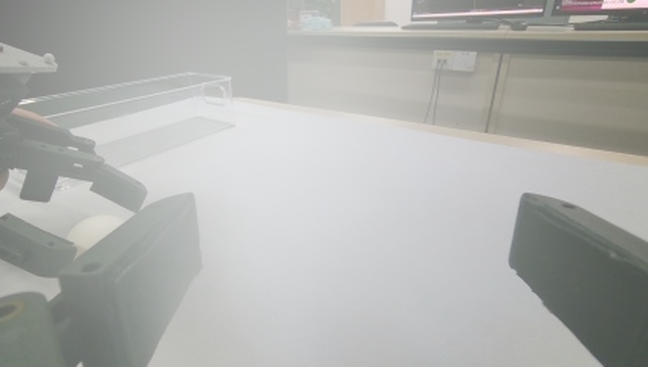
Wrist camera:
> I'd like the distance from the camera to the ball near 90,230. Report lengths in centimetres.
About 20.9 cm from the camera.
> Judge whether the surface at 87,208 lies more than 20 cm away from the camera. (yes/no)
Yes.
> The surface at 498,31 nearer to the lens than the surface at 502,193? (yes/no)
No.
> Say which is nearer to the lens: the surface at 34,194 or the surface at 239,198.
It looks like the surface at 34,194 is nearer.
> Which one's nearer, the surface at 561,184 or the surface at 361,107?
The surface at 561,184 is in front.
